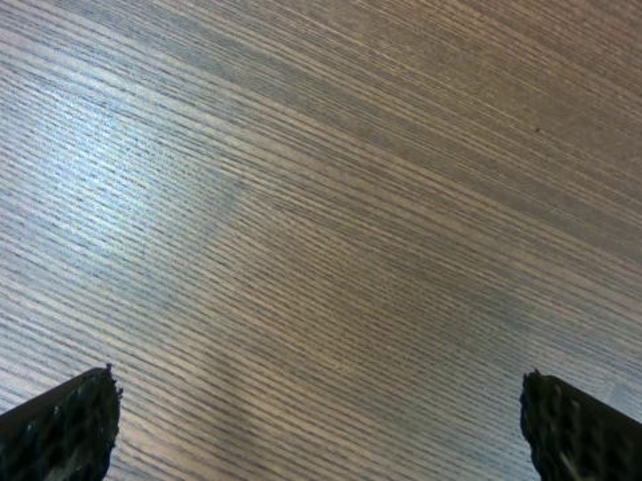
> Straight-line distance, pixel (578, 230) to pixel (589, 156) (centimeters)? Just the number.
3.1
> Measure how far pixel (558, 198) and pixel (12, 198) are from each other. In centimeters, please. Just the number.
20.3
> How far does pixel (369, 178) sit from pixel (598, 453) (centimeters)? Just the number.
11.3
> Is pixel (598, 453) nearer the camera than pixel (558, 198) is? Write 1 for yes and 0 for no.
1
> farther from camera: pixel (22, 144) or pixel (589, 156)?
pixel (589, 156)
> Which is closest to the camera between pixel (578, 230) and pixel (12, 198)?
pixel (12, 198)
> If I'm looking through this camera, how far away is pixel (369, 178) (centimeters)? Just the number.
16.4
